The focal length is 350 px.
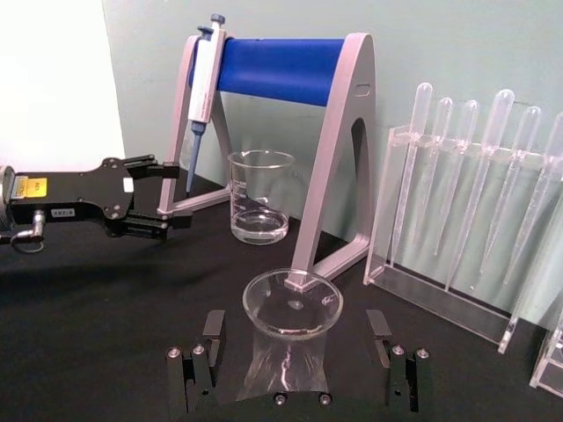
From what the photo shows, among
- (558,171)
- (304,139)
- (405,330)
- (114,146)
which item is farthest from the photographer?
(114,146)

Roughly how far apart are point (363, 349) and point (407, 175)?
0.599ft

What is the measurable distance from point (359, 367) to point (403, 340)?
59 mm

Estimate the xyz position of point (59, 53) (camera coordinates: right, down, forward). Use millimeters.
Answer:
(-540, -389, 842)

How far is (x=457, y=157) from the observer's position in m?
0.369

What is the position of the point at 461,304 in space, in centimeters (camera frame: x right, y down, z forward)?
(20.1, 10.3, 38.1)

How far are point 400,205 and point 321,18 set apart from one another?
0.265 meters

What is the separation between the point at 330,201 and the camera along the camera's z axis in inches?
20.60

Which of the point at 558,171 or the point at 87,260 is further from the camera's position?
the point at 87,260

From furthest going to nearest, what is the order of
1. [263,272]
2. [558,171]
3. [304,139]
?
[304,139] > [263,272] > [558,171]

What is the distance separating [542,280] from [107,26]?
1038 millimetres

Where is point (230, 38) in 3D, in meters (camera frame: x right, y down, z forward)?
(-0.063, -0.227, 0.450)

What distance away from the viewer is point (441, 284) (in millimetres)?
417

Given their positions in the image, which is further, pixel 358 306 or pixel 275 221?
pixel 275 221

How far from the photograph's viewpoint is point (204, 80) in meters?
0.449

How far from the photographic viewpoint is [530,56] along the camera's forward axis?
1.012 feet

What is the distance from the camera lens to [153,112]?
837 millimetres

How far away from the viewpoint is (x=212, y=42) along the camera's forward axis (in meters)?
0.437

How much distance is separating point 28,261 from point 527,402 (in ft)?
1.778

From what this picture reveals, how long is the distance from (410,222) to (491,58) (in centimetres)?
19.5

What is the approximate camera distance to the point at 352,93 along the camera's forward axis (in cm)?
33.6

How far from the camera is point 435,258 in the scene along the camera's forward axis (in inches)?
16.56

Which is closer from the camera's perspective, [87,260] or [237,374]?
[237,374]
